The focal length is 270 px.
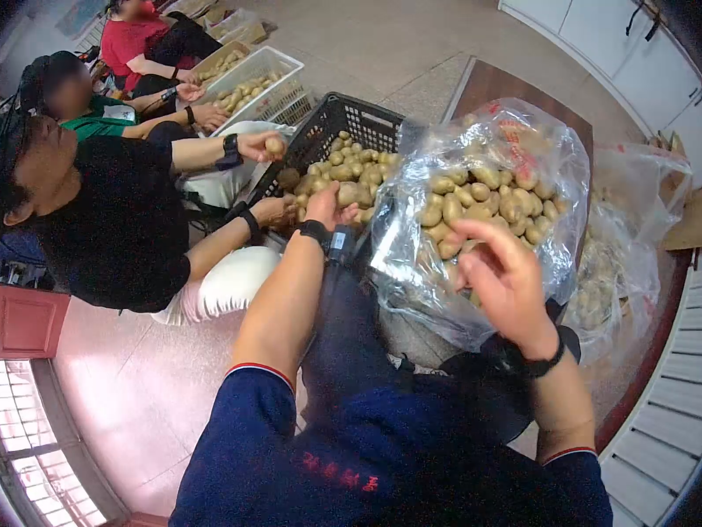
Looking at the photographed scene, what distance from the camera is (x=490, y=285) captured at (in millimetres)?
220

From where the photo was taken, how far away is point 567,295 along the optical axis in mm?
484

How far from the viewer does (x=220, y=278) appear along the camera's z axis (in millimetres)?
504

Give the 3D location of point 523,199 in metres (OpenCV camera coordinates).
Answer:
(0.416, -0.154, 0.538)

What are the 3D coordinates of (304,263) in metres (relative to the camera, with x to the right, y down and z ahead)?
(-0.070, 0.000, 0.404)

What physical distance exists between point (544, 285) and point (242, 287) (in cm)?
63.3

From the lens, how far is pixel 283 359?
0.32 metres

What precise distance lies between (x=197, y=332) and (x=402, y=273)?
2.899 feet

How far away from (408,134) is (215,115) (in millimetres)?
679

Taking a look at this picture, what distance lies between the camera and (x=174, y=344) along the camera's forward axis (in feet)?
3.16

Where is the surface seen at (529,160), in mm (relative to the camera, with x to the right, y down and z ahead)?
(427, -244, 504)

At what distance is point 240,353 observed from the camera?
313 millimetres

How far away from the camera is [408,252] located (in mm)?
570

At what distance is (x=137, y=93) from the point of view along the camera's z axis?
0.87 metres

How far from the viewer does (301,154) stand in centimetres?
80.8
